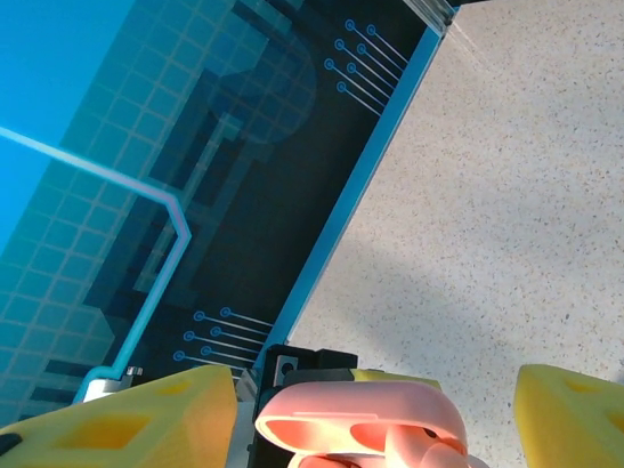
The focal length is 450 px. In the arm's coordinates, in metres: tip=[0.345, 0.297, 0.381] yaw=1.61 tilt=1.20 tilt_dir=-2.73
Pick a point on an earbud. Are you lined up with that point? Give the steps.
Earbud: pixel (422, 461)
Going straight down, the gripper lands at: (428, 400)
Gap right in the image ≈ -0.005 m
Gap up in the image ≈ -0.013 m
Image right, in the arm's axes = (cos(yaw), sin(yaw)) = (cos(1.61), sin(1.61)) = (-0.039, 0.999)
Image up, in the arm's axes = (-sin(yaw), cos(yaw)) = (-0.999, -0.039)
Move = gap right × image right + gap up × image up = -0.005 × (-0.039, 0.999) + (-0.013) × (-0.999, -0.039) = (0.013, -0.004) m
New position = tip + move = (0.345, 0.297) + (0.013, -0.004) = (0.358, 0.293) m
Length of the move = √(0.013² + (-0.004)²) = 0.014 m
Lined up (within 0.02 m)? 0.014 < 0.02, so yes
